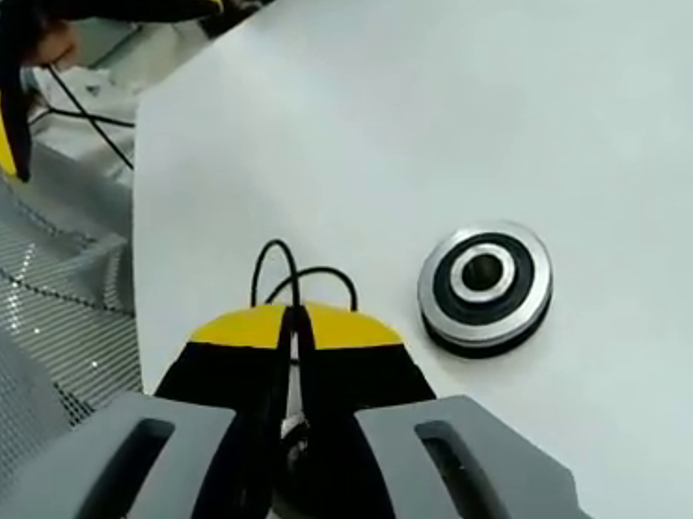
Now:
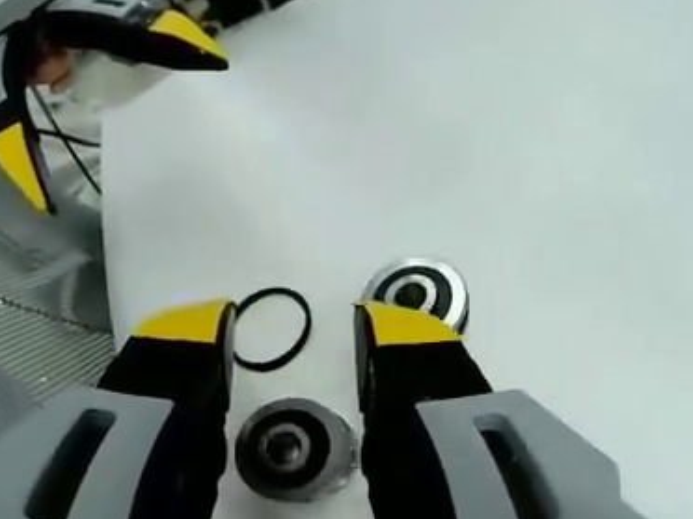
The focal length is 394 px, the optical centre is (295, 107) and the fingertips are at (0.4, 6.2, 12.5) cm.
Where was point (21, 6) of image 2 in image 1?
out of view
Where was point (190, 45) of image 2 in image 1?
out of view
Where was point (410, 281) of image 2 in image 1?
[482, 253]
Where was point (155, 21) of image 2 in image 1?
out of view
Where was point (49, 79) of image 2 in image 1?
[52, 55]
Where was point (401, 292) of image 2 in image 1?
[471, 267]
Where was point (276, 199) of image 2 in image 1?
[318, 168]
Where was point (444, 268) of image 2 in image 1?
[523, 236]
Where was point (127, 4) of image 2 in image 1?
out of view
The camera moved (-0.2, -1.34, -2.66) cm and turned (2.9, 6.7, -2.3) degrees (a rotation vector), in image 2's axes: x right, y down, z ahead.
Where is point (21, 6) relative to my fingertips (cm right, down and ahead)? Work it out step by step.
Same point in image 1: out of view, so can't triangulate
Depth ≈ 19.3 cm
Right of the camera ≈ -16.8 cm
Down from the camera ≈ -6.2 cm
Offset = (right, down, depth) - fingertips = (-16.8, -6.2, 19.3) - (0.4, 6.2, 12.5) = (-17.2, -12.4, 6.8) cm
Would closing now pinch that exact spot? no
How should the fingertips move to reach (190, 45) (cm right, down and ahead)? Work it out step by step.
Same point in image 1: out of view, so can't triangulate
Depth ≈ 19.3 cm
Right of the camera ≈ -5.3 cm
Down from the camera ≈ -3.2 cm
Offset = (right, down, depth) - fingertips = (-5.3, -3.2, 19.3) - (0.4, 6.2, 12.5) = (-5.7, -9.4, 6.8) cm
Would closing now pinch that exact spot? no
